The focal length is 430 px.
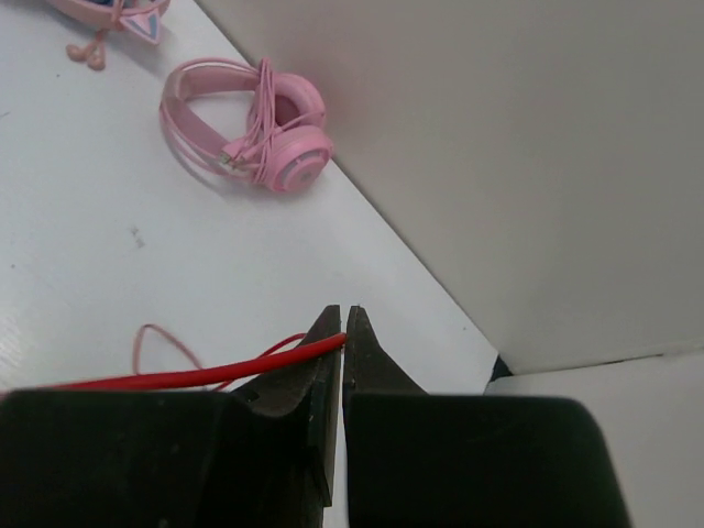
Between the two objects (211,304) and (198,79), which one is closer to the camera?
(211,304)

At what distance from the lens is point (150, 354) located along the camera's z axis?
461 mm

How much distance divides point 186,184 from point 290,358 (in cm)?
50.2

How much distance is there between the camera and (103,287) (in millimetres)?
452

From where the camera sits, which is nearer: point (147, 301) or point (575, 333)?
point (147, 301)

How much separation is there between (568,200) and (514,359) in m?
0.362

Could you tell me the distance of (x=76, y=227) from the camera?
0.453 meters

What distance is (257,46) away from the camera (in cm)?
62.1

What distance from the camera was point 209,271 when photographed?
526mm

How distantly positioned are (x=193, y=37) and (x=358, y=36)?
0.807 ft

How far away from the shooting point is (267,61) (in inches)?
21.91

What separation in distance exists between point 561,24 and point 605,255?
29.0 centimetres

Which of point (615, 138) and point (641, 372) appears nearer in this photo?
point (615, 138)

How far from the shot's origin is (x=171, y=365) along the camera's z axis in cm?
47.1

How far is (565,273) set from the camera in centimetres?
60.5

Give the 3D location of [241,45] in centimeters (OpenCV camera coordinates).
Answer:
(-17.9, -32.0, 63.6)

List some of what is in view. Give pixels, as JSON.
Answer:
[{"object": "thin red cable", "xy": [199, 375]}]

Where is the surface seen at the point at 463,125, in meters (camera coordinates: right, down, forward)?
(0.127, -0.168, 0.537)
